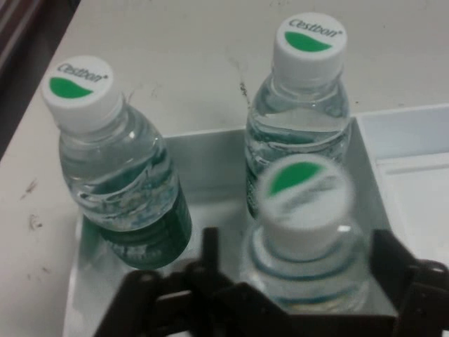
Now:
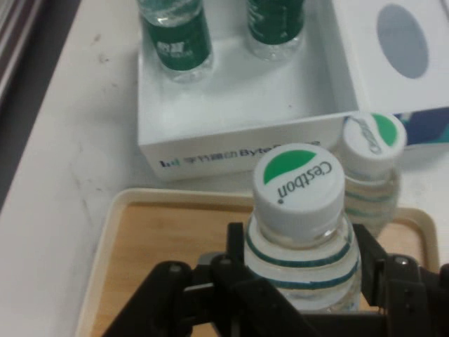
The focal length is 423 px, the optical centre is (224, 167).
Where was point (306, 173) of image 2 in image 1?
moved
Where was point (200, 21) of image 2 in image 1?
[175, 214]
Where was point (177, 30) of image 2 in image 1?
[138, 232]
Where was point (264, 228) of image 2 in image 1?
moved
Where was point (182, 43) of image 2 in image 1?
[146, 246]
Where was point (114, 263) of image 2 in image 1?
out of view
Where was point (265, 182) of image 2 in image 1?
moved
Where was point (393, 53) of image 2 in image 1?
out of view
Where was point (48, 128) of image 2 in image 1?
out of view
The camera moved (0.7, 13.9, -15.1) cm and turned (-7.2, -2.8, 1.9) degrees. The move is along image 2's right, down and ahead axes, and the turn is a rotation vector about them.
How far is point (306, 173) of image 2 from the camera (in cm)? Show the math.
Match in image 1: it moved, so can't triangulate
Estimated depth ≈ 14.8 cm
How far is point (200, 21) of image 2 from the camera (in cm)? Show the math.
Match in image 1: (175, 214)
Lens distortion: small
Without the rotation = (175, 214) rotated by (7.2, 2.8, -1.9) degrees = (197, 162)
Parallax in y = 162 - 21 = 141 px
Pixels from centre = 162 - 167 = -5 px
Depth = (focal length · move down - pixels from centre · move ahead) / parallax = (423 · 13.9 - (-5) · (-15.1)) / 141 = (5879.7 - 75.5) / 141 = 5804.2 / 141 = 41.2 cm
